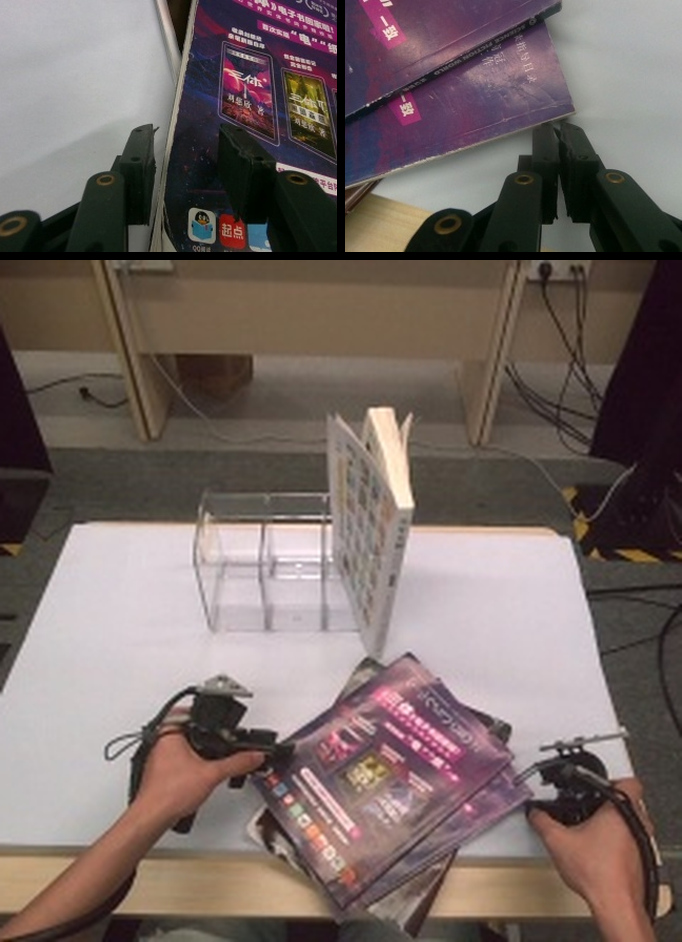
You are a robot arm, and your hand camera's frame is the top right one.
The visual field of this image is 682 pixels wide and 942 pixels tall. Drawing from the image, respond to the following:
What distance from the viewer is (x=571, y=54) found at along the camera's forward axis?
0.135m

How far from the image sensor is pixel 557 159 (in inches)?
2.98

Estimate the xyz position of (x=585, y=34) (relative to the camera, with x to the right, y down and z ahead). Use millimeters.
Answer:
(43, -55, 134)

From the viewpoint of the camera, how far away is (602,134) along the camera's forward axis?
0.425ft

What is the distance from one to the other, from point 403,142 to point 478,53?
0.069 meters

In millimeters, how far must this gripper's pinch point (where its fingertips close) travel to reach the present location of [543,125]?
14

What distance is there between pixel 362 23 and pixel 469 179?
103 mm

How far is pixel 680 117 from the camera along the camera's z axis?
121 millimetres

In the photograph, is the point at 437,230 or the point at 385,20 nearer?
the point at 437,230

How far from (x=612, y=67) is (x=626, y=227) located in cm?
10.5

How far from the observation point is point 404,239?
0.147 m

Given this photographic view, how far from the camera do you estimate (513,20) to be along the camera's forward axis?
0.114m

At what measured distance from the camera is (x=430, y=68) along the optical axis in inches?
4.80

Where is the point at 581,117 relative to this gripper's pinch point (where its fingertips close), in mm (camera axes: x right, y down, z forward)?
(21, -12, 21)

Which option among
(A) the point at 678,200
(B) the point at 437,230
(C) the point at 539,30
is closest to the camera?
(B) the point at 437,230

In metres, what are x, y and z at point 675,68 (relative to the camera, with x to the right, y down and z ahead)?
(0.093, -0.033, 0.123)

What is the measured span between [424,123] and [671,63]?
14.4 cm

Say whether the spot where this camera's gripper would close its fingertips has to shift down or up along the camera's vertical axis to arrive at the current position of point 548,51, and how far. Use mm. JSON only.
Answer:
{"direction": "up", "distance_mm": 39}

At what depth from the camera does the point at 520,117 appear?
0.100m

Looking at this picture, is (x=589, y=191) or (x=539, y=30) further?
(x=539, y=30)

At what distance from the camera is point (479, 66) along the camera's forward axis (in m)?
0.104

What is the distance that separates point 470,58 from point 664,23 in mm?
113

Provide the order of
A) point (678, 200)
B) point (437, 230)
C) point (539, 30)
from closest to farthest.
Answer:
point (437, 230) < point (539, 30) < point (678, 200)

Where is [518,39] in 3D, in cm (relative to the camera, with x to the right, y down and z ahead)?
(0.2, -3.8, 9.9)

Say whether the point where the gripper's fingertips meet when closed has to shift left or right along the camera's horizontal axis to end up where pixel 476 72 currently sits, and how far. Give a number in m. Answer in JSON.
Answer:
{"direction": "left", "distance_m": 0.035}

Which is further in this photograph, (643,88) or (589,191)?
(643,88)
